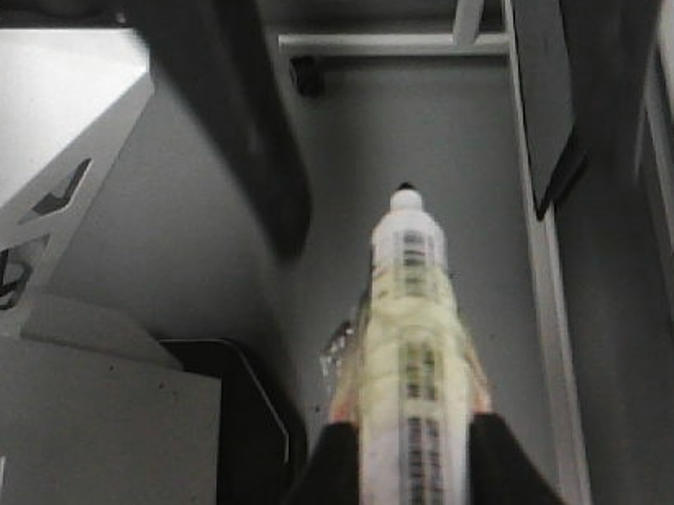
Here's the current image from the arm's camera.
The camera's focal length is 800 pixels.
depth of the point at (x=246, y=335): 117.7cm
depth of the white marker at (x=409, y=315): 12.5cm
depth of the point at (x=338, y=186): 126.4cm
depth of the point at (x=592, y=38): 12.7cm
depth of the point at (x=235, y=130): 12.7cm
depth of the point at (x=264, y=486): 97.8cm
